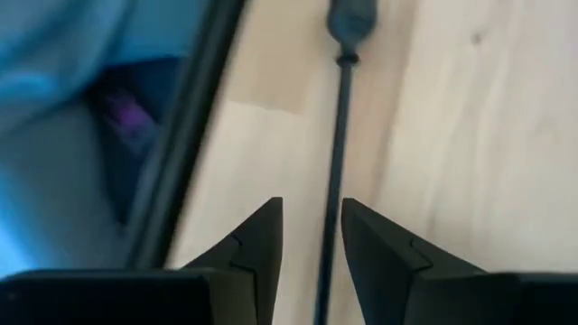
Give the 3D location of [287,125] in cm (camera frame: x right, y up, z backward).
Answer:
(0.0, 1.8, -15.3)

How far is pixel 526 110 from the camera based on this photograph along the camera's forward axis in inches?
5.12

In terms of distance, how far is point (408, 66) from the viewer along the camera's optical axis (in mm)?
145

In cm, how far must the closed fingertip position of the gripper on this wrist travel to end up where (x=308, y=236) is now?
3.7

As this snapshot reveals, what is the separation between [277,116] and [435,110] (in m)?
0.077

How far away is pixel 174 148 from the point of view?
162mm

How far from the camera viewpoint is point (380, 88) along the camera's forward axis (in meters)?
0.146

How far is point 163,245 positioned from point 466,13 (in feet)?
0.637

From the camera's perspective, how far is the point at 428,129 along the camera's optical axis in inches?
5.41

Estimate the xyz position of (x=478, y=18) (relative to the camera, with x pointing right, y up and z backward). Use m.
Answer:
(0.093, 0.069, -0.142)

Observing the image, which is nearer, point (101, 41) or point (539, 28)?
point (539, 28)

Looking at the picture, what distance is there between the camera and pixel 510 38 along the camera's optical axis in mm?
137

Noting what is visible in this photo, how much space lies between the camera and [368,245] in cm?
7.9

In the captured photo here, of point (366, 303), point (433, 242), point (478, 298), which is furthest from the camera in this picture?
point (433, 242)

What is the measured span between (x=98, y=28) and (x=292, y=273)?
198mm

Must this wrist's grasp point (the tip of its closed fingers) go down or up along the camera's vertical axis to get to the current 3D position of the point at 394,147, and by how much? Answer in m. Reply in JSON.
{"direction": "up", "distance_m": 0.025}

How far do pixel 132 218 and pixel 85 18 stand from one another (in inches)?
5.70

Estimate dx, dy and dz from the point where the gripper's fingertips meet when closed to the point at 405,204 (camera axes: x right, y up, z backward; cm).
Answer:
(4.3, -0.2, -2.5)

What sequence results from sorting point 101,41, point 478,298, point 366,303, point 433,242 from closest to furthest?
1. point 478,298
2. point 366,303
3. point 433,242
4. point 101,41

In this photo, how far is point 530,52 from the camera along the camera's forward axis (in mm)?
134

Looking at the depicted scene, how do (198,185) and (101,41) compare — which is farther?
(101,41)

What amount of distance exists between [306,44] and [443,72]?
0.071m

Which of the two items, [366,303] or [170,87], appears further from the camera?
[170,87]

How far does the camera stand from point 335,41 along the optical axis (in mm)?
156

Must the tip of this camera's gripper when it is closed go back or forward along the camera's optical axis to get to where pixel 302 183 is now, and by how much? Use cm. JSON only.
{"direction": "forward", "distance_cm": 3.7}

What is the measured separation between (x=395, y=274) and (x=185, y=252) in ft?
0.392

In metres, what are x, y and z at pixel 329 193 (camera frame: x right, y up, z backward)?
(0.020, -0.016, -0.142)
